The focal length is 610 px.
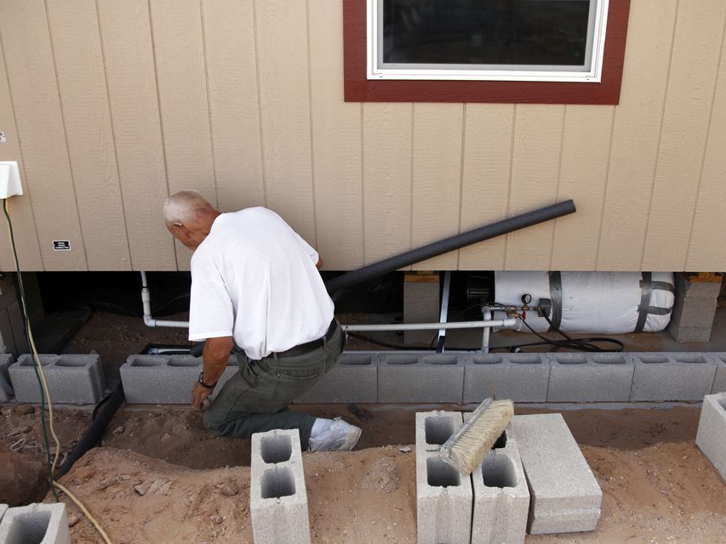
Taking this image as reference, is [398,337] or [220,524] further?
[398,337]

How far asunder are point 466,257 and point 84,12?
2534mm

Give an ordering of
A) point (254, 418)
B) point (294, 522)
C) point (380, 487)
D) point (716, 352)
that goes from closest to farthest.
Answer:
point (294, 522)
point (380, 487)
point (254, 418)
point (716, 352)

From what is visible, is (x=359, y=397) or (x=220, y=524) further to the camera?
(x=359, y=397)

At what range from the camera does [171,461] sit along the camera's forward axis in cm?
356

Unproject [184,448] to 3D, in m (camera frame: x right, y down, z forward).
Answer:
(-1.06, 1.05, 3.65)

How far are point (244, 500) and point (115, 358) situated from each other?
2119 mm

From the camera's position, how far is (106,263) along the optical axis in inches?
149

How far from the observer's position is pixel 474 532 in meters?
2.57

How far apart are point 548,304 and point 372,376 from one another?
1361 mm

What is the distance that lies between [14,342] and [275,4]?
2.77 metres

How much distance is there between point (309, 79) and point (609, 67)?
1.61 meters

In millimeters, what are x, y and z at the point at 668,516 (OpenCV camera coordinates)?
(1389, 1112, 2790)

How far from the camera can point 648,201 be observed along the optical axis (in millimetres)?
3598

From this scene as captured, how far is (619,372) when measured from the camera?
151 inches

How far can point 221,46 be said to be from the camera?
331 cm

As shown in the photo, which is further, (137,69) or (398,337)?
(398,337)

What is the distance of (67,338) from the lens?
4591mm

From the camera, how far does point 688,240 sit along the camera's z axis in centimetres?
370

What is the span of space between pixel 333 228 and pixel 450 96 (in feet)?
3.33

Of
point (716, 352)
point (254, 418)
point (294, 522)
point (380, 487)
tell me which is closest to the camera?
point (294, 522)

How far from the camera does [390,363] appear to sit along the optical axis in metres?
3.93

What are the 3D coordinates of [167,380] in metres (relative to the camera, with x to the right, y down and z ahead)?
(-1.24, 0.69, 3.91)
